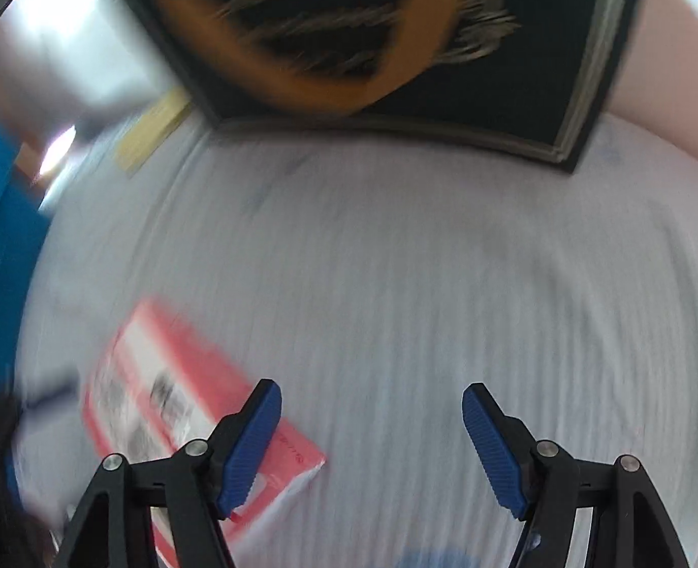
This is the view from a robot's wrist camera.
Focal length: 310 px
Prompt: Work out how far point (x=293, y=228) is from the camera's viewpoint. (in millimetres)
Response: 181 millimetres, roughly.

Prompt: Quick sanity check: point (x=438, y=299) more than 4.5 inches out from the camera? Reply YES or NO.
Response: YES

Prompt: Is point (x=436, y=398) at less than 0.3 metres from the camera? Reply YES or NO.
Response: YES

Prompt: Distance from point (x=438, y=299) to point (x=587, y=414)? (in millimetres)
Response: The distance is about 98 millimetres.

